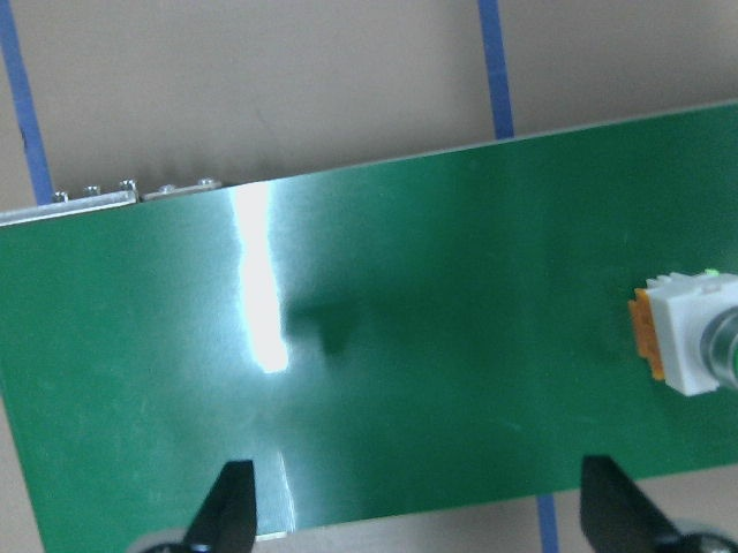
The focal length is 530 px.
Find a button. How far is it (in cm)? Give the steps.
Position in the image: (692, 339)
Edge pixels: (683, 274), (683, 394)
Span in pixels = 394 - 274 = 120 px
Actual span ≈ 4.8 cm
Distance = focal length × actual span / span in pixels = 530 × 4.8 / 120 = 21.2 cm
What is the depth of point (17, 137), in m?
0.288
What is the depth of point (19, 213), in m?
0.220
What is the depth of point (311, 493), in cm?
23.7
